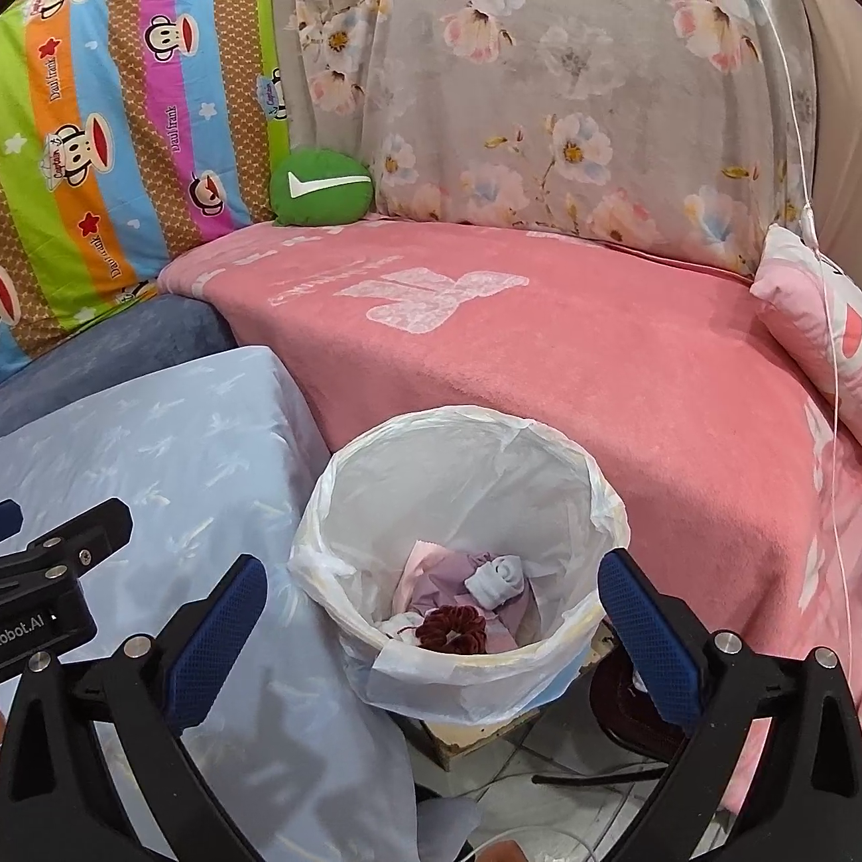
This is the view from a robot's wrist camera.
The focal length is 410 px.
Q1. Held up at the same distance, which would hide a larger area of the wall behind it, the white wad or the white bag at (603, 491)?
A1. the white bag

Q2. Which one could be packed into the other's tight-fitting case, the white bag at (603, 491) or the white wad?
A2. the white wad

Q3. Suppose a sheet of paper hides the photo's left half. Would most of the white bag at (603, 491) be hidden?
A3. no

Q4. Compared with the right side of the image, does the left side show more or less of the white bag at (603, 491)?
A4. less

